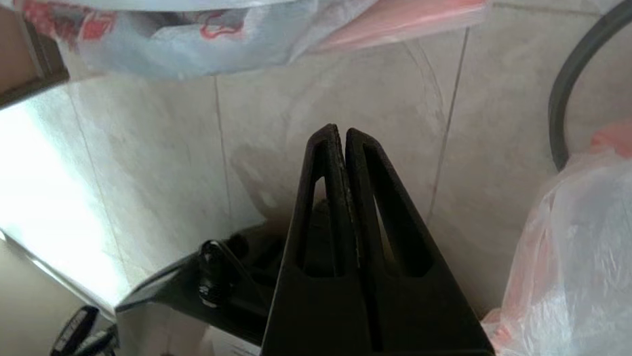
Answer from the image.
please estimate depth for pixel (622, 166)
Reply in plain English.
=> It's roughly 214 mm from the lens.
From this vantage point, how far off is pixel (270, 181)? Reply in plain English.
=> Approximately 631 mm.
How far is pixel (295, 75) away from pixel (622, 166)? Reply in plain English.
=> It's about 369 mm.
